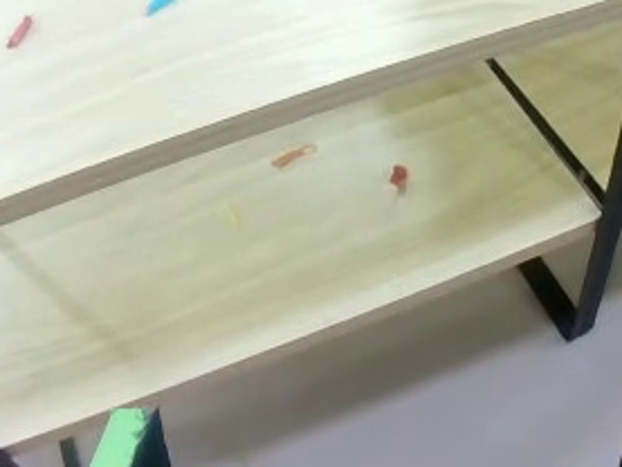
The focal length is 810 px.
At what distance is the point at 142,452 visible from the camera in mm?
127

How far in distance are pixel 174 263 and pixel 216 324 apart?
2.19 inches

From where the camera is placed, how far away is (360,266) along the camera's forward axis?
19.33 inches

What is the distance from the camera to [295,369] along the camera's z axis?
63.2cm

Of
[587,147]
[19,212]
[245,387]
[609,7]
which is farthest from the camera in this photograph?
[245,387]

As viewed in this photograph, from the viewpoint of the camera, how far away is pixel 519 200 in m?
0.51

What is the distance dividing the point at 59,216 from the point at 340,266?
0.662ft

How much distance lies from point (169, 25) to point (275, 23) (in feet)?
0.16

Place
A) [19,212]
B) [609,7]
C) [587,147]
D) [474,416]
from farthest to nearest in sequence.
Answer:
1. [474,416]
2. [587,147]
3. [609,7]
4. [19,212]

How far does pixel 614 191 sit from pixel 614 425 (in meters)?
0.20

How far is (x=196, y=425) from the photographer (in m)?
0.61

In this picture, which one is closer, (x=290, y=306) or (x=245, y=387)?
(x=290, y=306)

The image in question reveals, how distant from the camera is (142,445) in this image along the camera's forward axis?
127 millimetres

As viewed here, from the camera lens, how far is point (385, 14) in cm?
35.1

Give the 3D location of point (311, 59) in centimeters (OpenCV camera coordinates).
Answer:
(-0.1, -7.3, 33.9)

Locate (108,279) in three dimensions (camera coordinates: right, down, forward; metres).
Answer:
(-0.129, 0.030, 0.509)

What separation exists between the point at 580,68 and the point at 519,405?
0.26 m

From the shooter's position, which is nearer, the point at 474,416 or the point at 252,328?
the point at 252,328

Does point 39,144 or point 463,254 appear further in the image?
point 463,254

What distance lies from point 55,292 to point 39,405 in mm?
80

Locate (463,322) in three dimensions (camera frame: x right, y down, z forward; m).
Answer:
(0.121, 0.071, 0.637)

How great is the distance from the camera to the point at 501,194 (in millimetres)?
511

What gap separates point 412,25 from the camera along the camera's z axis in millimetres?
345
